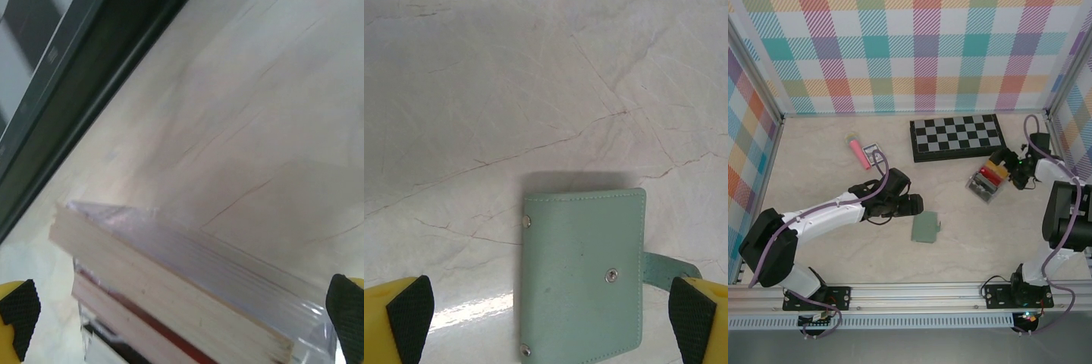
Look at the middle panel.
By how much, and which way, is the snap seen at <612, 276> off to the side of the gripper (centimeters)? Roughly is fine. Spell it out. Right four centimetres.
how far ahead of the gripper tips is the snap seen at <612, 276> along its axis
In centimeters, please. Roughly is fine. Spell it out. Seven centimetres.
